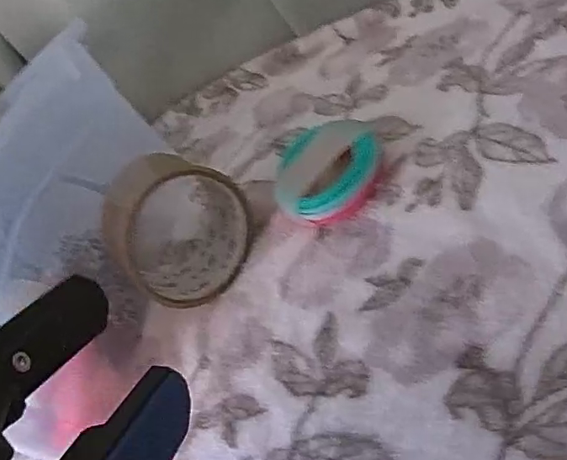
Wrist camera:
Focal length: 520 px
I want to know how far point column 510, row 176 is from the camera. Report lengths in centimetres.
Around 23.6 cm.
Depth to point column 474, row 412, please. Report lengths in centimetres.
Looks like 18.4 cm.
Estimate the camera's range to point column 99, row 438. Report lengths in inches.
3.3 in, roughly.
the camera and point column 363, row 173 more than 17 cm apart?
yes
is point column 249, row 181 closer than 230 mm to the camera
no
